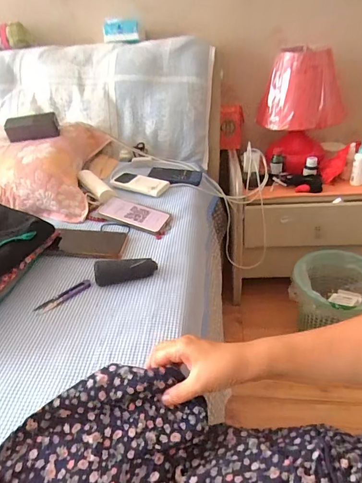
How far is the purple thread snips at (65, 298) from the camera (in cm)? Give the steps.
Edges: (35, 311), (90, 280)
Real span ≈ 10.8 cm
Span in the image = √((90 - 35)² + (311 - 280)²) = 63 px
Focal length ≈ 340 px
Distance = focal length × real span / span in the image = 340 × 10.8 / 63 = 58.3 cm
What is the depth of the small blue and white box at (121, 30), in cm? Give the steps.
Edges: (102, 30), (139, 30)
Real span ≈ 11.6 cm
Span in the image = 139 - 102 = 37 px
Distance = focal length × real span / span in the image = 340 × 11.6 / 37 = 106.6 cm
